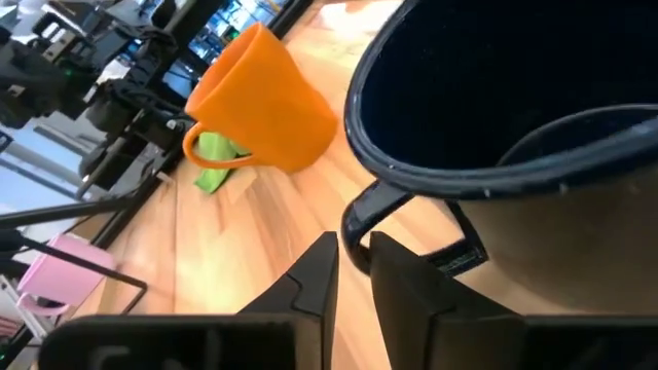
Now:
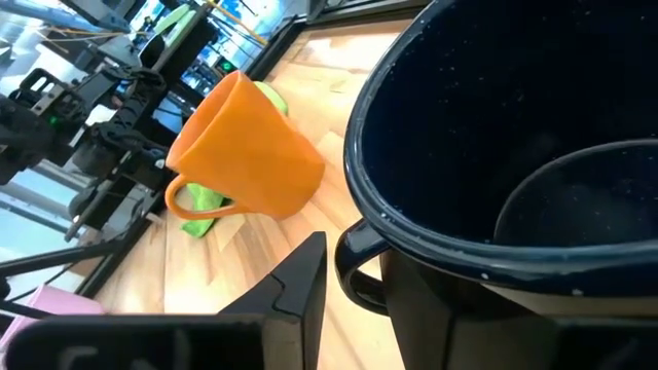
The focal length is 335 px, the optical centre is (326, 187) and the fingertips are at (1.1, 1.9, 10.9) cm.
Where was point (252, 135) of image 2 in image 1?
[269, 85]
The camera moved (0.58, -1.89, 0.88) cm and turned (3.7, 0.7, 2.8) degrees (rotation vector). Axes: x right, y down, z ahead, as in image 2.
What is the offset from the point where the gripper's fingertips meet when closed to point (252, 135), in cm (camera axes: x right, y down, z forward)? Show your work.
In image 1: (269, 85)
Lens distortion: small
Without the rotation = (269, 85) rotated by (-3.7, -0.7, -2.8) degrees = (261, 111)
Shift in y = 111 - 135 = -24 px
Pixels from centre = 111 - 187 = -76 px
Depth = (focal length · move down - pixels from centre · move ahead) / shift = (335 · (-1.89) - (-76) · 0.88) / (-24) = (-633.15 - (-66.88)) / (-24) = -566.27 / (-24) = 23.6 cm
Right of the camera = (x - centre x) · depth / focal length = (252 - 326) · 23.6 / 335 = -5.2 cm
Down from the camera = (y - centre y) · depth / focal length = (135 - 187) · 23.6 / 335 = -3.7 cm
From the fingertips = (right, down, depth) - fingertips = (-5.2, -3.7, 23.6) - (1.1, 1.9, 10.9) = (-6.3, -5.6, 12.7) cm
Between the fingers? no
